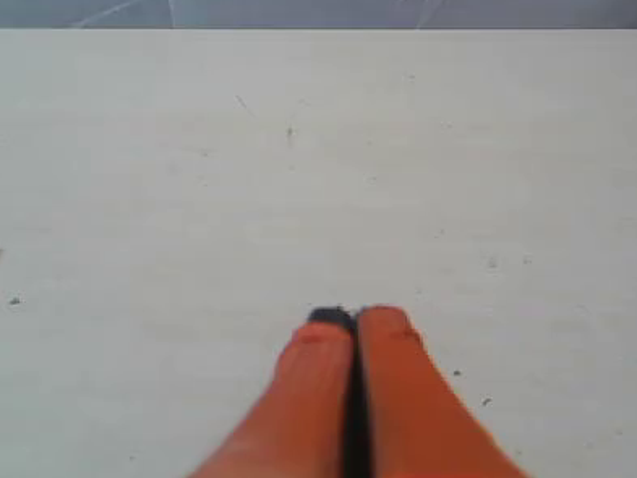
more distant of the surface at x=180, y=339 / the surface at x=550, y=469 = the surface at x=180, y=339
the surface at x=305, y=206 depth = 471mm
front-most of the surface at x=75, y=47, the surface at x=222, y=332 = the surface at x=222, y=332
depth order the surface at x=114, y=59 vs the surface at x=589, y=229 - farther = the surface at x=114, y=59
